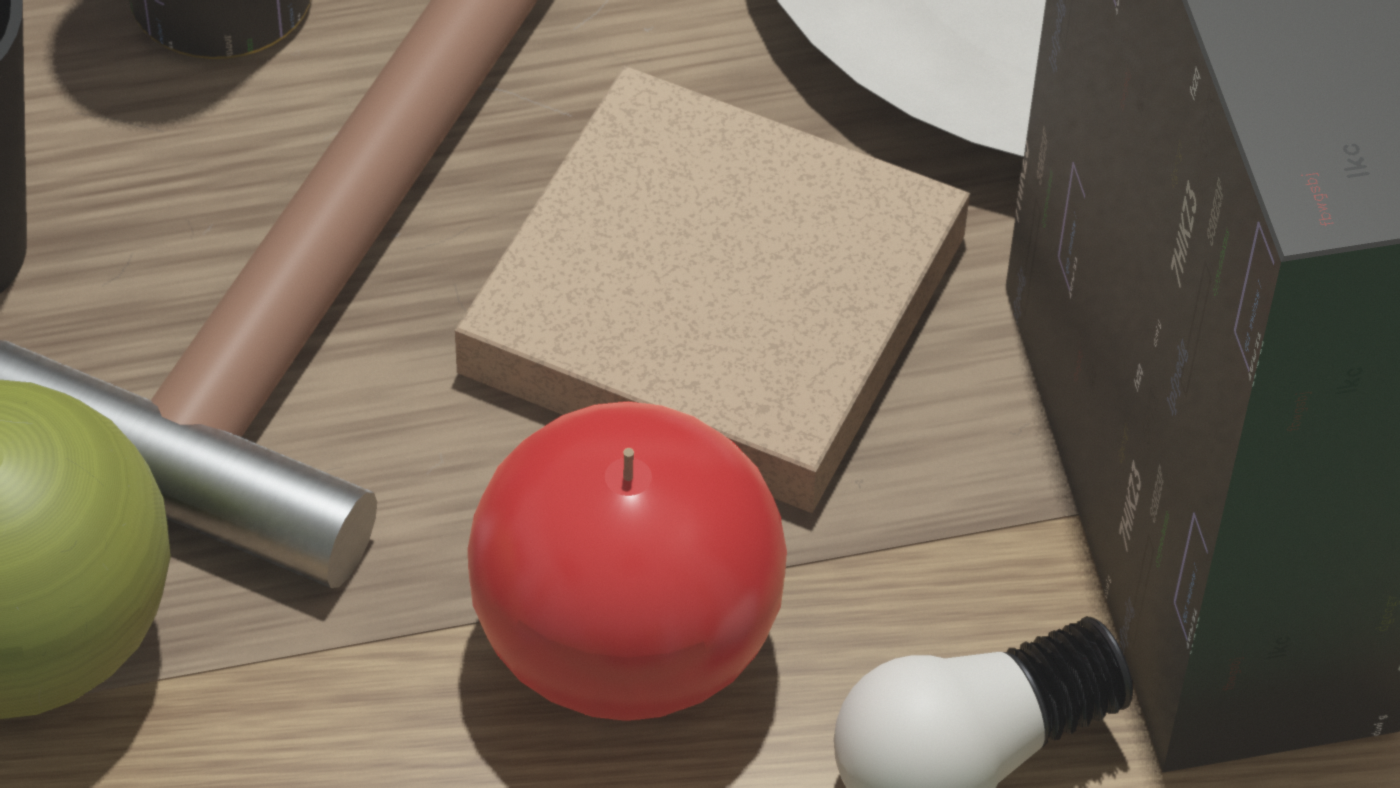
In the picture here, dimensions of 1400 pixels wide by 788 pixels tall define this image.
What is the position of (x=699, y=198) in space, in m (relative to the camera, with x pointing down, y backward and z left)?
(-0.053, -1.051, 0.000)

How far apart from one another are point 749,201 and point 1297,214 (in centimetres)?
26.6

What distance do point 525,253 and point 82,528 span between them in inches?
6.60

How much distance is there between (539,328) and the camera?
102.3 cm

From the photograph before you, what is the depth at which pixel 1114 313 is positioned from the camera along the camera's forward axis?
94.6 centimetres

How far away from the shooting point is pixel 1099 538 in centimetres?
99.7

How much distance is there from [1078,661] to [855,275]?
0.138 metres

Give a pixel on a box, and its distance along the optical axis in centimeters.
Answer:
[716,278], 103.5 centimeters

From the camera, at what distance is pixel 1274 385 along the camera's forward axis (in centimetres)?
83.9

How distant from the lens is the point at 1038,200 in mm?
1006

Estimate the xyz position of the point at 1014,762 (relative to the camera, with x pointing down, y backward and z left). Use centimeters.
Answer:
(9.0, -94.6, -7.7)

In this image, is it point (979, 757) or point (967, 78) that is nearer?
point (979, 757)

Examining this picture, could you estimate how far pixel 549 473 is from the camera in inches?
36.84

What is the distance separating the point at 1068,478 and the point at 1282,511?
5.67 inches

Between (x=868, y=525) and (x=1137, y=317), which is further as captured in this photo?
(x=868, y=525)

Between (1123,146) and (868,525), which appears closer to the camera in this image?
(1123,146)

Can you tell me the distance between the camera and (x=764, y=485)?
955 millimetres

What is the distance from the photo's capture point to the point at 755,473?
0.954 m
